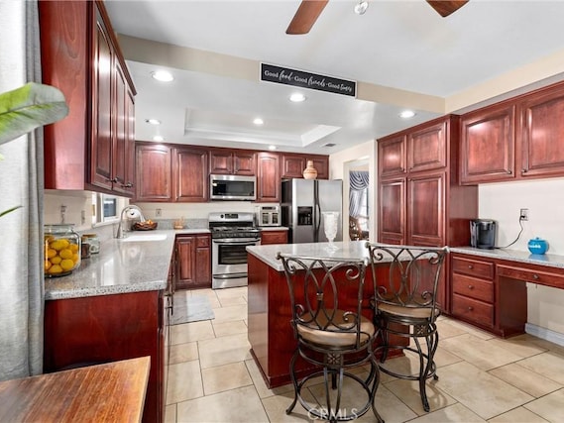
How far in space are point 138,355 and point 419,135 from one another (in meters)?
3.65

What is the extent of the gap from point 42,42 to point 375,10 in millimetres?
1758

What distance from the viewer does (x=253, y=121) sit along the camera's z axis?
4101 mm

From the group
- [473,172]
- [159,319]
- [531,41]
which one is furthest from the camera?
[473,172]

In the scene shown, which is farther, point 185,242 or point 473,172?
point 185,242

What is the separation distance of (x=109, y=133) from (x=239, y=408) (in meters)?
1.85

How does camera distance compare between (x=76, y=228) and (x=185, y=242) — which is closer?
(x=76, y=228)

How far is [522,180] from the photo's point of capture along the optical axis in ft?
8.49

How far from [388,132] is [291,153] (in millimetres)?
1920

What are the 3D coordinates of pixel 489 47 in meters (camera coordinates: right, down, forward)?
(1.60, -1.27, 2.12)

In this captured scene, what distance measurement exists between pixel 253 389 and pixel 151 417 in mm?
754

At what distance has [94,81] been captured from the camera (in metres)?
1.38

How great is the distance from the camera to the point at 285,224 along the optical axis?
5.22 m

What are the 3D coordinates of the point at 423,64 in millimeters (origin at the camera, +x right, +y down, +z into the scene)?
(1224, -1264, 2399)

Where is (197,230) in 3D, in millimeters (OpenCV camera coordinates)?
(-1372, 309, 4727)

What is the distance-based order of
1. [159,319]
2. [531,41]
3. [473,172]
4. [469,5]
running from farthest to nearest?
[473,172]
[531,41]
[469,5]
[159,319]

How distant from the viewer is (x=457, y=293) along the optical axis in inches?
119

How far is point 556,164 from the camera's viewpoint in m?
2.28

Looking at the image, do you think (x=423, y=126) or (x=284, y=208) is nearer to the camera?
(x=423, y=126)

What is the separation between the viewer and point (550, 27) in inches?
74.3

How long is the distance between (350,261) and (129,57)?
2060 mm

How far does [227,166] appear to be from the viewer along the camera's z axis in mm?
4977

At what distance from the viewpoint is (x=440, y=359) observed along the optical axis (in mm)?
2312
